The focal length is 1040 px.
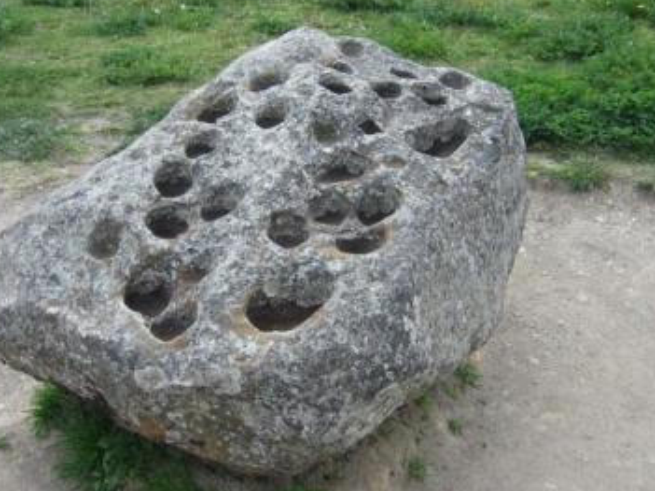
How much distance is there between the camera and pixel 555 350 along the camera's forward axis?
533 centimetres

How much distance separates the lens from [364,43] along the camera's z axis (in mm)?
5161

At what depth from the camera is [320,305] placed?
3709 mm

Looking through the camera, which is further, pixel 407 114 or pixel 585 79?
pixel 585 79

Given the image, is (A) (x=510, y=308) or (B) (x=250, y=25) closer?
(A) (x=510, y=308)

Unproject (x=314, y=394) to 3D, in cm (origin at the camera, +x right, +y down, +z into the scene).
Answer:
(-4, 49, 344)

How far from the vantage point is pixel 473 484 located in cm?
436

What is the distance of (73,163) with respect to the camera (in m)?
7.08

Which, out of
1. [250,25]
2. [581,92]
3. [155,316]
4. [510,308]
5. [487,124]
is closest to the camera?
[155,316]

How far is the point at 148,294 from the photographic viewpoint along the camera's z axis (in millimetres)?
3913

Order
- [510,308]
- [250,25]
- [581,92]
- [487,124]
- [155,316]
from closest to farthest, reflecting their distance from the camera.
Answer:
[155,316] < [487,124] < [510,308] < [581,92] < [250,25]

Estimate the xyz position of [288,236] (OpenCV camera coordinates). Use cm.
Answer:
(-15, -4, 398)

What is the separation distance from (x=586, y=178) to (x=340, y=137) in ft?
9.62

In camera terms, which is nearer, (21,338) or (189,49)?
(21,338)

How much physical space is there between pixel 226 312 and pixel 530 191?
3.65 metres

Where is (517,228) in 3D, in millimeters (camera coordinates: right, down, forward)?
(832, -76, 4625)

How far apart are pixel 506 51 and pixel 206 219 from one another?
17.2 feet

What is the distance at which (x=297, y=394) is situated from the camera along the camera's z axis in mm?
3430

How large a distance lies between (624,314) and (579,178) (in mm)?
1395

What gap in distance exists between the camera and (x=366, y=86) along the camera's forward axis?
4.62 meters

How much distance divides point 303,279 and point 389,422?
3.32 ft

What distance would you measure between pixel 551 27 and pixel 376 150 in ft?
17.0

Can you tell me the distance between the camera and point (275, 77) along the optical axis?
4.76 meters
